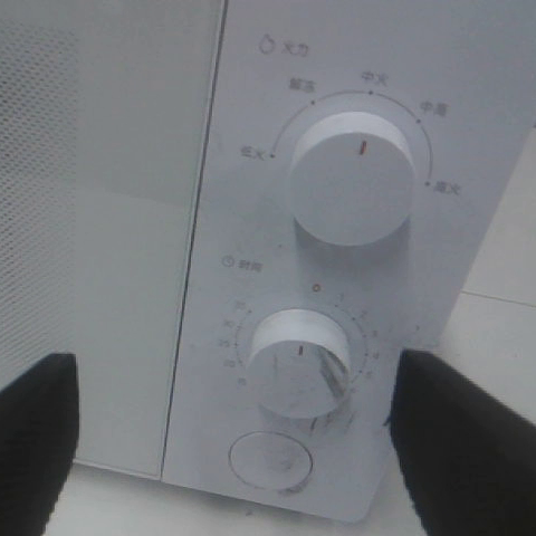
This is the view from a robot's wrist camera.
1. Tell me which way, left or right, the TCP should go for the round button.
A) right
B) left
A) right
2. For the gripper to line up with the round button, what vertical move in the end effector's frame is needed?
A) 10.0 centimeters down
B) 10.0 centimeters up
A) 10.0 centimeters down
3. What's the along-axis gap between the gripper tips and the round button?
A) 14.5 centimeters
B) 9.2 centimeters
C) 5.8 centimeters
B) 9.2 centimeters
